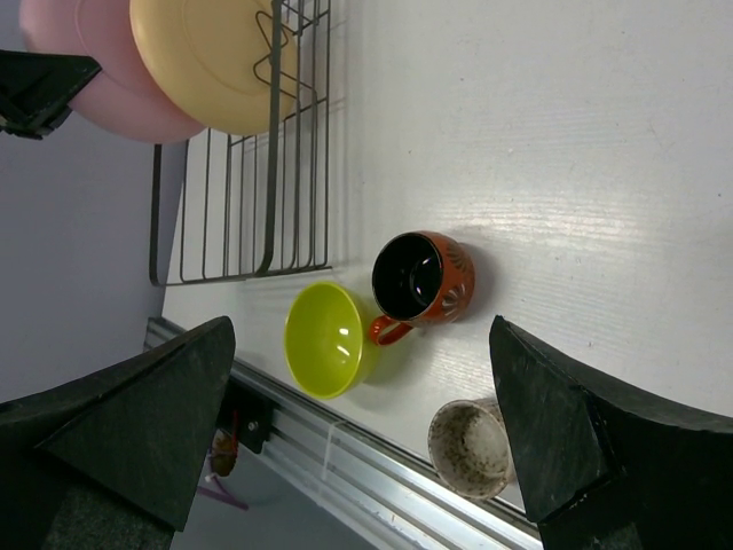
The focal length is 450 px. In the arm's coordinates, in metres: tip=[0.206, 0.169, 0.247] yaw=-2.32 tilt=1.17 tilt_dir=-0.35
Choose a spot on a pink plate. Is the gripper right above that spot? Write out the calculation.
Pink plate: pixel (123, 100)
Going straight down, the gripper lands at: (594, 332)
Offset right in the picture ≈ -0.358 m
Offset up in the picture ≈ 0.226 m
Picture right, in the arm's axes = (cos(yaw), sin(yaw)) = (cos(-2.32), sin(-2.32)) = (-0.681, -0.732)
Picture up, in the arm's axes = (-sin(yaw), cos(yaw)) = (0.732, -0.681)
Move = offset right × picture right + offset up × picture up = -0.358 × (-0.681, -0.732) + 0.226 × (0.732, -0.681) = (0.409, 0.108) m
New position = tip + move = (0.206, 0.169) + (0.409, 0.108) = (0.615, 0.277) m
Length of the move = √(0.409² + 0.108²) = 0.423 m
Lined up (within 0.02 m)? 0.423 ≥ 0.02, so no
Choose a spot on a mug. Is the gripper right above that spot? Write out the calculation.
Mug: pixel (424, 275)
Going straight down, the gripper lands at: (594, 332)
Offset right in the picture ≈ -0.135 m
Offset up in the picture ≈ 0.052 m
Picture right, in the arm's axes = (cos(yaw), sin(yaw)) = (cos(-2.32), sin(-2.32)) = (-0.681, -0.732)
Picture up, in the arm's axes = (-sin(yaw), cos(yaw)) = (0.732, -0.681)
Move = offset right × picture right + offset up × picture up = -0.135 × (-0.681, -0.732) + 0.052 × (0.732, -0.681) = (0.130, 0.063) m
New position = tip + move = (0.206, 0.169) + (0.130, 0.063) = (0.336, 0.232) m
Length of the move = √(0.130² + 0.063²) = 0.144 m
Lined up (within 0.02 m)? 0.144 ≥ 0.02, so no
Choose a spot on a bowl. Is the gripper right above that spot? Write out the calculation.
Bowl: pixel (329, 350)
Going straight down, the gripper lands at: (594, 332)
Offset right in the picture ≈ -0.250 m
Offset up in the picture ≈ -0.017 m
Picture right, in the arm's axes = (cos(yaw), sin(yaw)) = (cos(-2.32), sin(-2.32)) = (-0.681, -0.732)
Picture up, in the arm's axes = (-sin(yaw), cos(yaw)) = (0.732, -0.681)
Move = offset right × picture right + offset up × picture up = -0.250 × (-0.681, -0.732) + (-0.017) × (0.732, -0.681) = (0.158, 0.195) m
New position = tip + move = (0.206, 0.169) + (0.158, 0.195) = (0.364, 0.364) m
Length of the move = √(0.158² + 0.195²) = 0.251 m
Lined up (within 0.02 m)? 0.251 ≥ 0.02, so no
